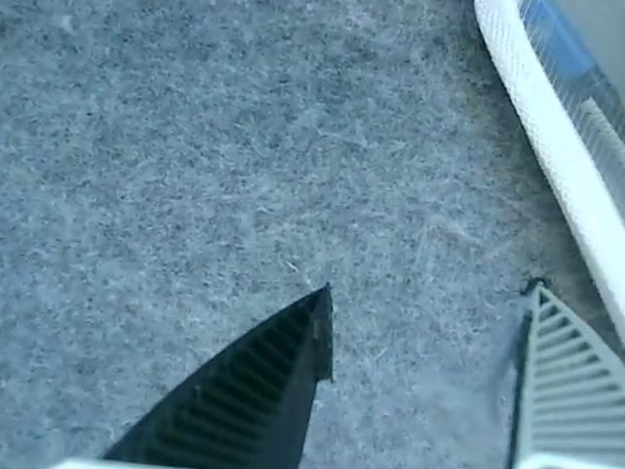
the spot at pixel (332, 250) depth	183 mm.
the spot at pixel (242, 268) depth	186 mm.
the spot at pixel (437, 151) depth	176 mm.
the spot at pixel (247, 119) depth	181 mm.
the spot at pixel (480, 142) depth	175 mm.
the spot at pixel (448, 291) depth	180 mm.
